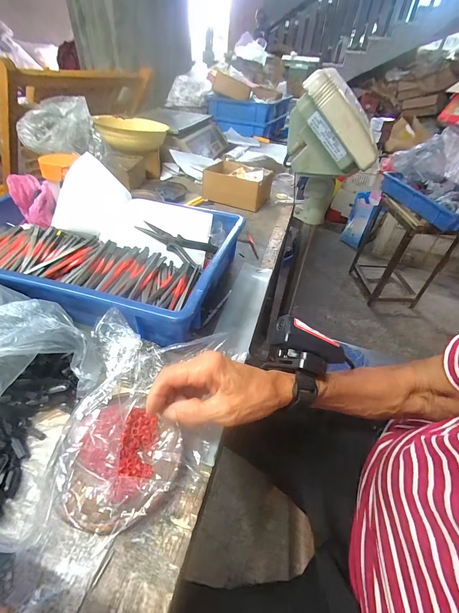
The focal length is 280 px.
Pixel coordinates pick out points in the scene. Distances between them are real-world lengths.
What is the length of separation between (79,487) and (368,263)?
1.721 meters

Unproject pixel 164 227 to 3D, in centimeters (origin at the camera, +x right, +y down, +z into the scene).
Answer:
(-12.0, -14.4, 52.0)

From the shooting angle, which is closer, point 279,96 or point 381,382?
point 381,382

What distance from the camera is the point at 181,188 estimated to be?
2.429ft

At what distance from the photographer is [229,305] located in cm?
43.2

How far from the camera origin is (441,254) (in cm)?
159.5

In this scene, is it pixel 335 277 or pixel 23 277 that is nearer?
pixel 23 277

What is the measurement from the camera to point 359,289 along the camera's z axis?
58.23 inches

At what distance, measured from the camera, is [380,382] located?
30.4 centimetres

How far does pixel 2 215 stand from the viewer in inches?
19.14

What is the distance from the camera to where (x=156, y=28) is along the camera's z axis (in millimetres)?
984

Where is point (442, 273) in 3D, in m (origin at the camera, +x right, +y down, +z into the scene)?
(1.202, -0.184, 1.606)

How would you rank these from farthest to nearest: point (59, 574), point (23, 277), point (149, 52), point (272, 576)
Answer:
point (149, 52) > point (272, 576) > point (23, 277) > point (59, 574)

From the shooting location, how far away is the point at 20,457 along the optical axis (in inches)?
10.15

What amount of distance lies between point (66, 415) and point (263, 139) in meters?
1.194

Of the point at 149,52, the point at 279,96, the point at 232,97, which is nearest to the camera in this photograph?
the point at 149,52

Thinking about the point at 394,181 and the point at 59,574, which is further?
the point at 394,181

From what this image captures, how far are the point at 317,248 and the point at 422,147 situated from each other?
644 mm

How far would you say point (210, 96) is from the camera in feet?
3.720

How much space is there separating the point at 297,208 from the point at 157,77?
886mm

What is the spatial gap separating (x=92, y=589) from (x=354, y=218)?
1.914 metres

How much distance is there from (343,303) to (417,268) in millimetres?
600

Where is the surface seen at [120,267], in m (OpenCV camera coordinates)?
(-0.149, -0.052, 0.387)
